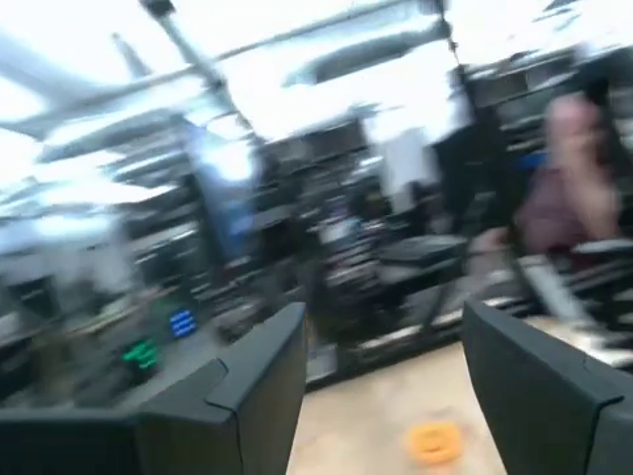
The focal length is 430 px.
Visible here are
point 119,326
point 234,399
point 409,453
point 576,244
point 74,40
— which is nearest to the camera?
point 234,399

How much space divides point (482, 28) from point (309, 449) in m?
3.700

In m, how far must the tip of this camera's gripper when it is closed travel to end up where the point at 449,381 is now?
0.567

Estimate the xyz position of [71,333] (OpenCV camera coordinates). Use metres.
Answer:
(-2.408, 0.946, 4.324)

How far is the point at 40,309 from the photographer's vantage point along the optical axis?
4.249m

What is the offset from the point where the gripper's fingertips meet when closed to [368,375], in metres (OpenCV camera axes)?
(0.076, 0.222, 0.634)

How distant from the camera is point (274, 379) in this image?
75 millimetres

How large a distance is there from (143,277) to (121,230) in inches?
21.46

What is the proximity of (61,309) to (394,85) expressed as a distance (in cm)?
393.6

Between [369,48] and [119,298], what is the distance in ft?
11.799

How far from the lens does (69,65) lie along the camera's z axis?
3.822 m

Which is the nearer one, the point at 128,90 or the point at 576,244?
the point at 576,244

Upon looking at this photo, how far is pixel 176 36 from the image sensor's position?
12.670 feet

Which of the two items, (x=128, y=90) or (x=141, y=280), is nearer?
(x=128, y=90)

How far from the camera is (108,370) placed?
14.565 ft

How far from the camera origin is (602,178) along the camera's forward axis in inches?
51.97

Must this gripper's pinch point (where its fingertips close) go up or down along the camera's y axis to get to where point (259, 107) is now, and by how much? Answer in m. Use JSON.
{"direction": "up", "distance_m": 1.256}

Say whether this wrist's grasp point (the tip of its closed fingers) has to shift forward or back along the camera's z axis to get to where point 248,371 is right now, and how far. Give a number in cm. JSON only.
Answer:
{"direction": "back", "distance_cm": 3.9}

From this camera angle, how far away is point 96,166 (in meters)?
4.467

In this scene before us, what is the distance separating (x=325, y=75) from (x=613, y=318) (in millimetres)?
3789

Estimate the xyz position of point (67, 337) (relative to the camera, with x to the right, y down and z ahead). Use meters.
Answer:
(-2.433, 0.979, 4.300)

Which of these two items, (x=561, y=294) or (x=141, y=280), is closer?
(x=561, y=294)

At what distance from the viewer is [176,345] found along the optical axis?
4.855 meters

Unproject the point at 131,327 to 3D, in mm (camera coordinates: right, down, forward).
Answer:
(-1990, 976, 4700)

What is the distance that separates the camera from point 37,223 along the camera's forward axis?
4376 millimetres

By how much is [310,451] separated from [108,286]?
455.5 cm

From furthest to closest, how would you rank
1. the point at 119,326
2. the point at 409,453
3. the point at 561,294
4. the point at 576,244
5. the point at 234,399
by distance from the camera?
the point at 119,326 → the point at 576,244 → the point at 561,294 → the point at 409,453 → the point at 234,399
